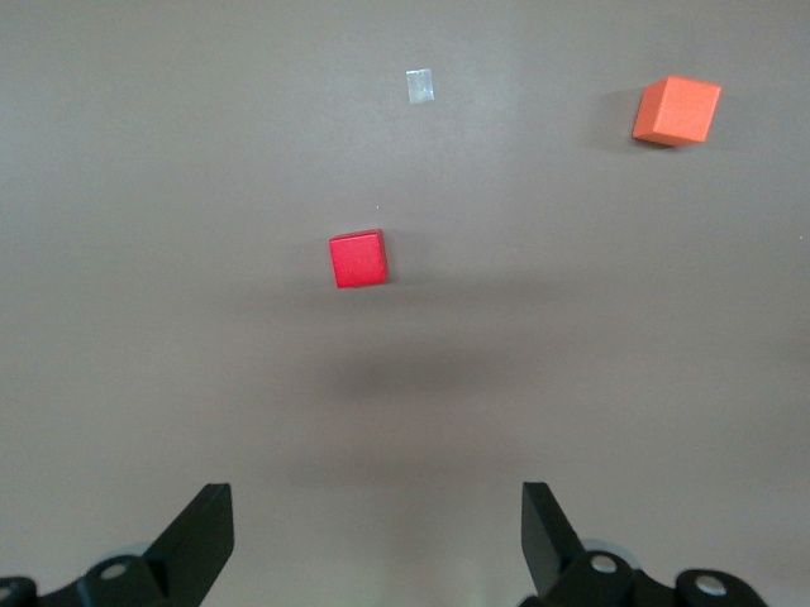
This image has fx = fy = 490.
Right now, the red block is 13.1 inches from the gripper tips.
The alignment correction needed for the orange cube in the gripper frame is 10.0 inches right and 8.6 inches up.
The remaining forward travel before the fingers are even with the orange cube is 11.7 inches.
